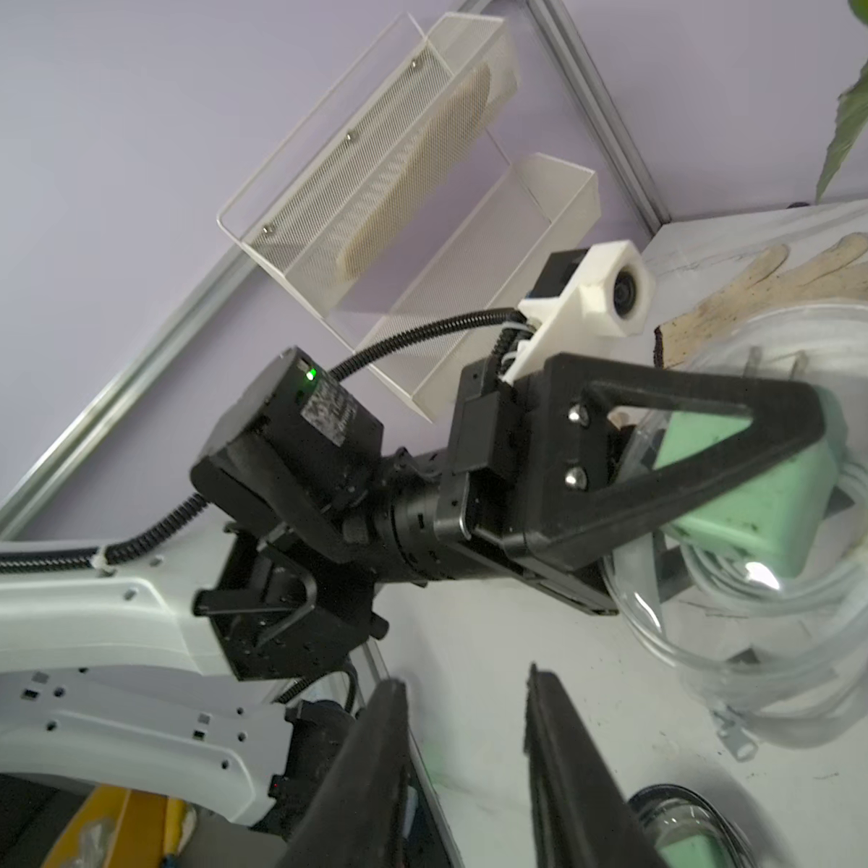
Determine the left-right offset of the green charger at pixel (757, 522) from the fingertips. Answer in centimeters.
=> 7.4 centimeters to the right
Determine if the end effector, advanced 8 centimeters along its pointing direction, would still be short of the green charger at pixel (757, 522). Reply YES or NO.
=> NO
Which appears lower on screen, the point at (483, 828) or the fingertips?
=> the point at (483, 828)
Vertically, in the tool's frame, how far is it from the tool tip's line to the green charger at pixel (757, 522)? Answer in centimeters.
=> 1.1 centimeters up
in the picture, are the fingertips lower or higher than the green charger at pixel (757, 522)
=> lower
